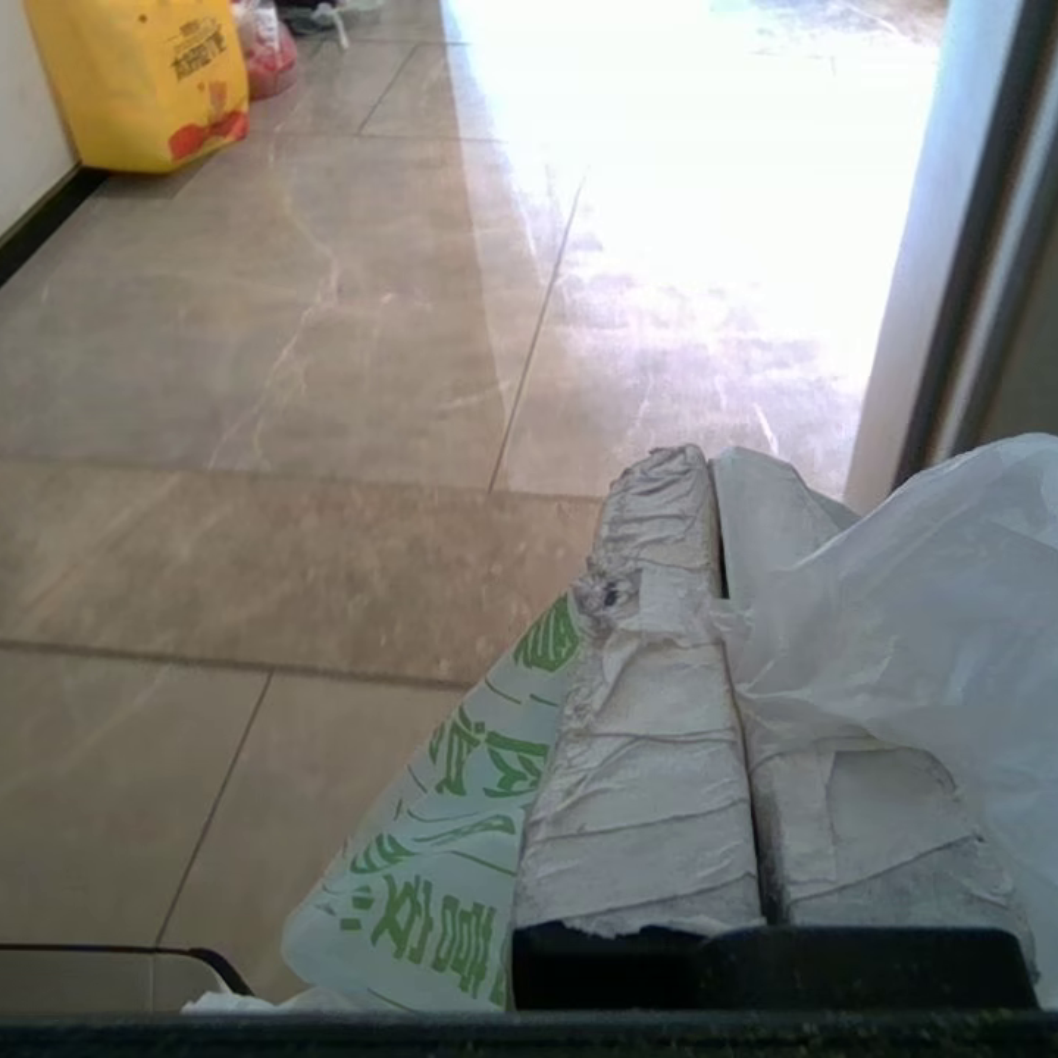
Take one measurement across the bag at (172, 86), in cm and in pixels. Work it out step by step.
True span: about 28.8 cm
Opposite edges: (52, 86), (246, 86)
Apparent span = 246 - 52 = 194 px
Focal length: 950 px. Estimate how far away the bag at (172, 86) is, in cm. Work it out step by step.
Distance from the camera = focal length * true span / apparent span = 950 * 28.8 / 194 = 141.0 cm
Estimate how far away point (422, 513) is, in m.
1.02
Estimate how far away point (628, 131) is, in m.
1.64
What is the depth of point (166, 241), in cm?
140.5
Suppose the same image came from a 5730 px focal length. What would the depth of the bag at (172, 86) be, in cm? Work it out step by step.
Distance from the camera = focal length * true span / apparent span = 5730 * 28.8 / 194 = 850.6 cm
